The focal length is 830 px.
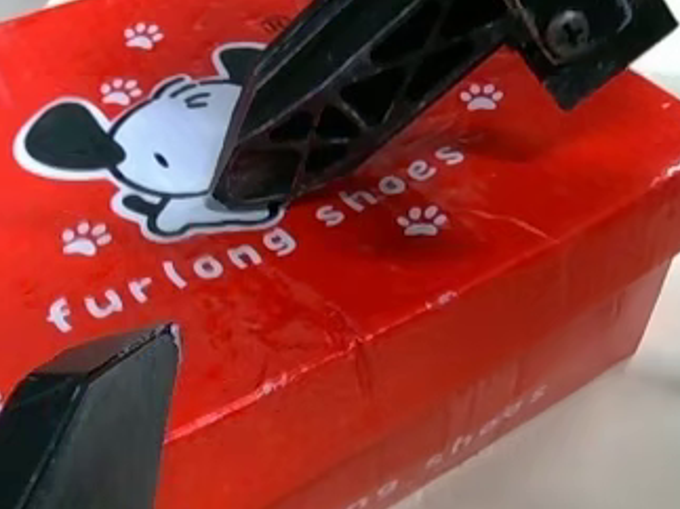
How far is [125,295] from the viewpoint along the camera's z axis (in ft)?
0.500

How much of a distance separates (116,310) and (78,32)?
0.094m

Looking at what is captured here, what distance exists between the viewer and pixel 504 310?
0.163 m

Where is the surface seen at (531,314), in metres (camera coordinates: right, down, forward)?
(0.040, 0.013, 0.170)

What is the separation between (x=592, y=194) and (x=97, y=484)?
12.4 cm

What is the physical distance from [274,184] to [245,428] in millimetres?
53

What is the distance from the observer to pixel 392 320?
147 millimetres

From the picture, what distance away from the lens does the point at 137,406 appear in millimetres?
88

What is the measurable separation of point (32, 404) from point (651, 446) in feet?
0.543

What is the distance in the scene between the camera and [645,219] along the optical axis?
175 mm

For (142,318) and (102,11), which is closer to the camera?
(142,318)

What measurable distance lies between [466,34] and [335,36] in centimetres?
2.4

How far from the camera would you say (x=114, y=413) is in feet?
0.266

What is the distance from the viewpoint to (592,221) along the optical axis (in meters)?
0.165

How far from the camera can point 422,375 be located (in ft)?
0.524

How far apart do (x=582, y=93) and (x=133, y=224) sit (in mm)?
89

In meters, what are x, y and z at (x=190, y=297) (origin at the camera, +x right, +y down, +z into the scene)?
(-0.027, 0.008, 0.152)

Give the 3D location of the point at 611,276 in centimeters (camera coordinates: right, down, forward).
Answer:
(6.0, 0.5, 18.1)

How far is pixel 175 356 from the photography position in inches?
4.12

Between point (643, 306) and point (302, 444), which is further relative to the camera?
point (643, 306)
